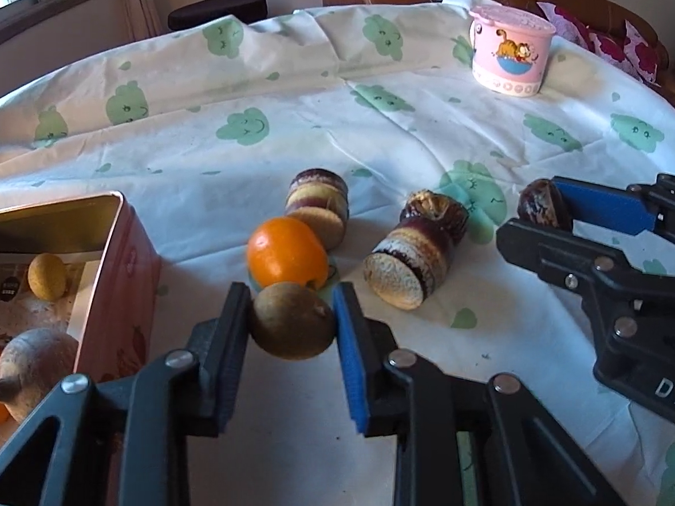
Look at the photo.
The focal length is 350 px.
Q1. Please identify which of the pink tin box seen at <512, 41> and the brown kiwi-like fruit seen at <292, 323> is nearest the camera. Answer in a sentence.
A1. The pink tin box seen at <512, 41> and the brown kiwi-like fruit seen at <292, 323> differ in depth, and the closer of them is the brown kiwi-like fruit.

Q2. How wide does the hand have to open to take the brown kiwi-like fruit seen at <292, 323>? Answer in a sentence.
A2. The brown kiwi-like fruit seen at <292, 323> is roughly 2.7 cm across.

